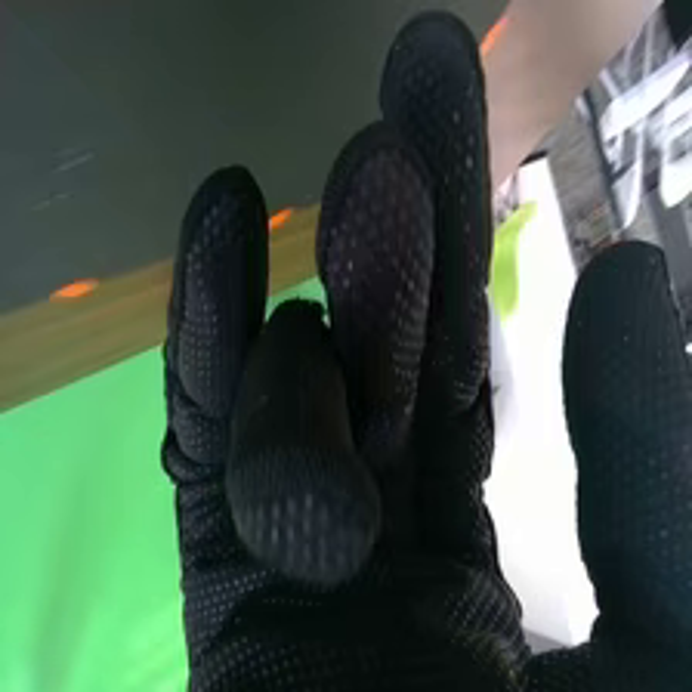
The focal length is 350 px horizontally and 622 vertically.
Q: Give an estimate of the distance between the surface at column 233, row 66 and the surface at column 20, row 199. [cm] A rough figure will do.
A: 11 cm
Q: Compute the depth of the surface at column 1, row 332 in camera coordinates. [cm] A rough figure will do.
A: 24 cm
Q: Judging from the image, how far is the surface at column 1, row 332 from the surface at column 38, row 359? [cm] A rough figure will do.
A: 5 cm
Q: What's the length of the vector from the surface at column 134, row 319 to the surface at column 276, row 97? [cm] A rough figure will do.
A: 19 cm
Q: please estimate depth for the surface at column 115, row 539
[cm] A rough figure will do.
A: 96 cm
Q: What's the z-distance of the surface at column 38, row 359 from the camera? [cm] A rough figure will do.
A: 28 cm
